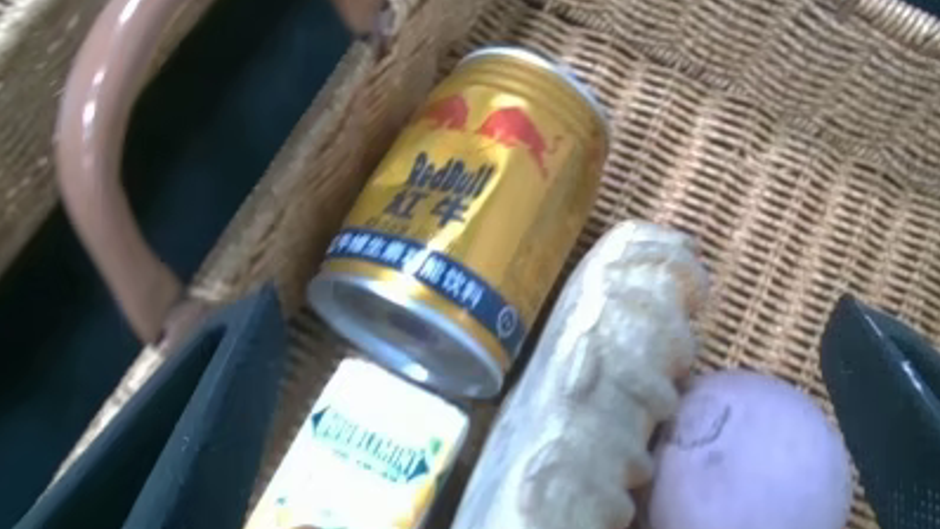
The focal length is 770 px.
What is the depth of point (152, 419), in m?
0.096
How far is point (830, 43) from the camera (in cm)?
26.9
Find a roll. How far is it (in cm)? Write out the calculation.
Position in the image: (570, 466)
Endpoints: (491, 432), (637, 488)
Apparent span = sqrt((637 - 491)**2 + (488 - 432)**2) = 156 px
Real span ~ 4.3 cm
Depth = focal length * real span / apparent span = 770 * 4.3 / 156 = 21.2 cm
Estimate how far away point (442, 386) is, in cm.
24.5
